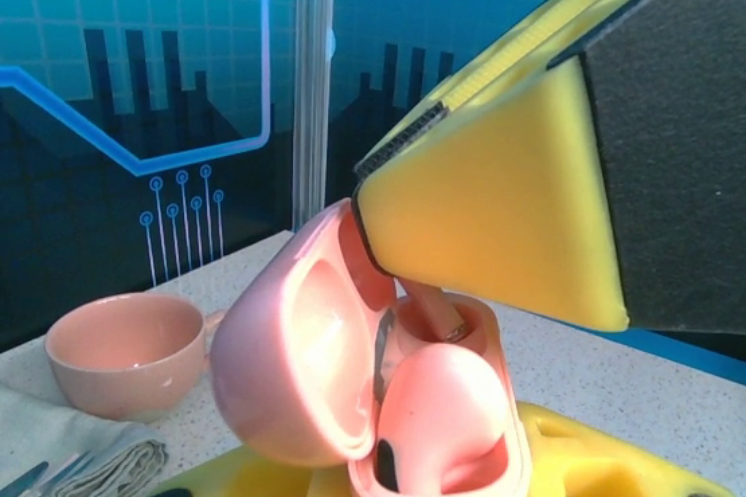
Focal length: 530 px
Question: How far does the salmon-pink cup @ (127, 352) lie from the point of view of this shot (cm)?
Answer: Around 47.7cm.

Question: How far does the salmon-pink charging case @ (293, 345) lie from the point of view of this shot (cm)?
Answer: Around 5.0cm.

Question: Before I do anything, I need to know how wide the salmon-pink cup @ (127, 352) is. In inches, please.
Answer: Around 4.8in across.

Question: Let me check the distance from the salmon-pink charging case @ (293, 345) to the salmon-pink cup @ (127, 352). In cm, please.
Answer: About 51.0cm apart.

